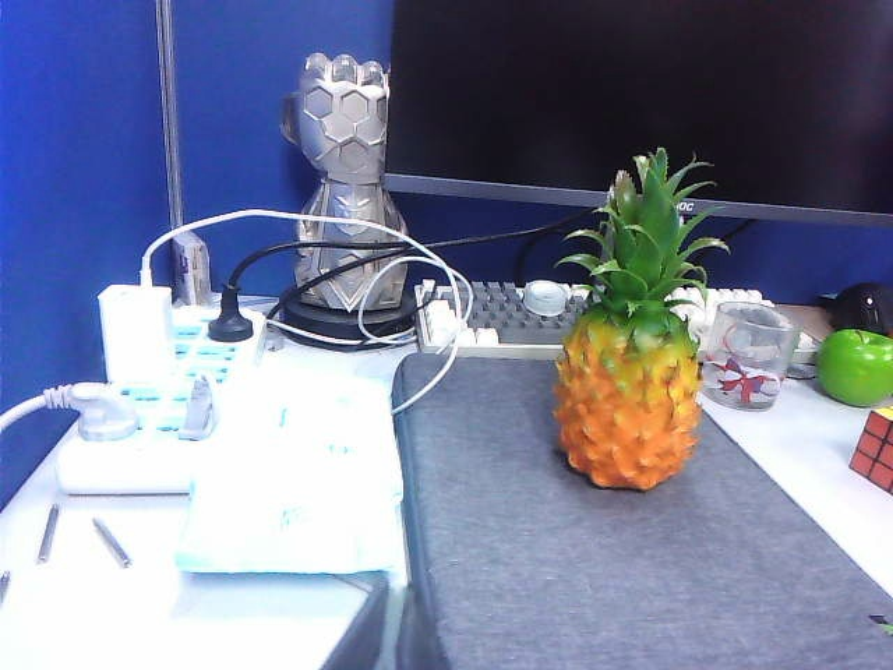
**Question:** What's the forward offset of the pineapple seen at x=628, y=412 from the fingertips along the tool axis? In centimetres, please.
**Answer:** 27.7 cm

**Question:** Is the pineapple further left than the gripper is?
**Answer:** no

